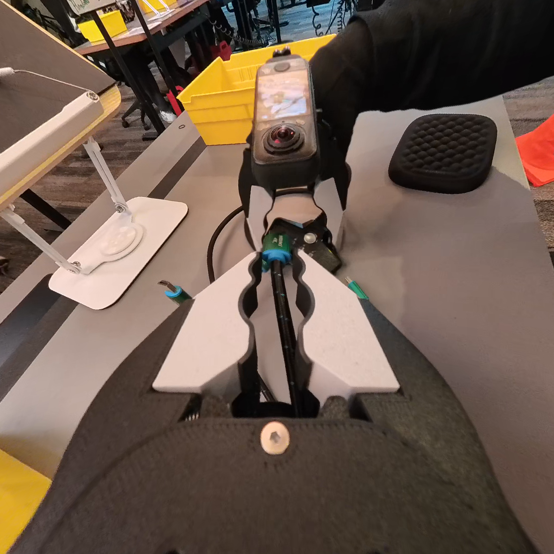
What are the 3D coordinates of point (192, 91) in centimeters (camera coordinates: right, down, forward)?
(-17.7, -39.0, 48.8)

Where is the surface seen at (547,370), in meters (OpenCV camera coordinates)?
(0.229, 0.079, 0.197)

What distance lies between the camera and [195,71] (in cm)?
278.2

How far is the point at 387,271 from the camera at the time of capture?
27.8cm

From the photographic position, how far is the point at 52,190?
7.232 feet

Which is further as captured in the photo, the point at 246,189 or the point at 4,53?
the point at 4,53

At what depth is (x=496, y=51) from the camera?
22.3cm

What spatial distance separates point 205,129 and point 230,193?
200 millimetres

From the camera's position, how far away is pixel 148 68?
2.083 meters

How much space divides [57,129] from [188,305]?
1.065 ft

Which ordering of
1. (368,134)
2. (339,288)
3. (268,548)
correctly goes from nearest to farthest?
(268,548) → (339,288) → (368,134)

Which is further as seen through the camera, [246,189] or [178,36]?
[178,36]

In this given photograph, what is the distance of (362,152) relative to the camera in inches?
16.29

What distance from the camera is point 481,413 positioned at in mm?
191

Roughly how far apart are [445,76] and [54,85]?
0.455m

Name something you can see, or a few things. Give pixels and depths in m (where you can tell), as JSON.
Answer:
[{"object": "grey table", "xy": [419, 314], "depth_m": 0.243}, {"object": "white stand", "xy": [120, 258], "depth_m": 0.378}, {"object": "yellow bin", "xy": [222, 99], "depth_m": 0.438}, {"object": "braided cable", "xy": [284, 323]}]

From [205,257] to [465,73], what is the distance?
14.47 inches

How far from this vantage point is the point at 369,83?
0.768 feet
